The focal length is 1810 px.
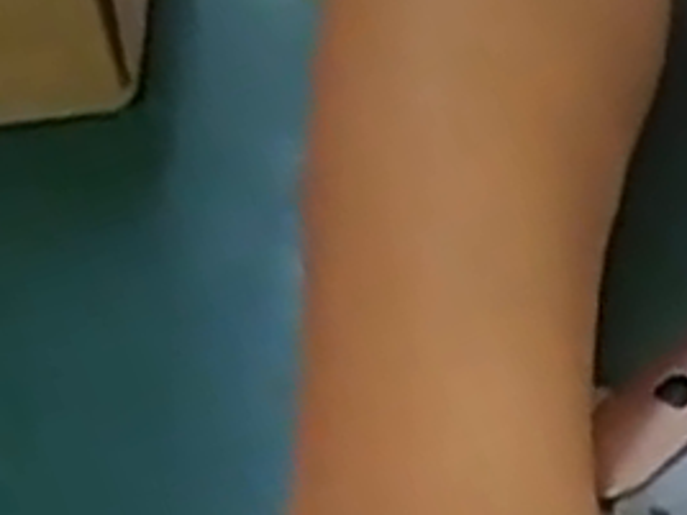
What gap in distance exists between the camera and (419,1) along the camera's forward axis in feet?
1.033

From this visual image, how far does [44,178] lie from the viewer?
409 millimetres

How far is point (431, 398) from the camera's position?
253 millimetres

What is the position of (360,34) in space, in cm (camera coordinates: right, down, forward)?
(0.3, -3.9, 32.1)

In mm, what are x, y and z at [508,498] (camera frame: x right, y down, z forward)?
(22, 32, 240)

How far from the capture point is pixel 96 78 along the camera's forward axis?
0.408 m

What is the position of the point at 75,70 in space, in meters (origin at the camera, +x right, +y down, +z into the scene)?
(-0.058, -0.041, 0.404)

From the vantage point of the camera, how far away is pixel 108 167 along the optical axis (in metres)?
0.404

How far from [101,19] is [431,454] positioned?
0.183 meters

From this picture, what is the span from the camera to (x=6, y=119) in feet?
1.363

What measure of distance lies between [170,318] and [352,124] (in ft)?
0.257

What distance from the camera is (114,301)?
37.3 cm

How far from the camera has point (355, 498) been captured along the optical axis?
0.254 m

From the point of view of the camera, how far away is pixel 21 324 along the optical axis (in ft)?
1.215

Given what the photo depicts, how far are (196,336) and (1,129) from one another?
82 millimetres
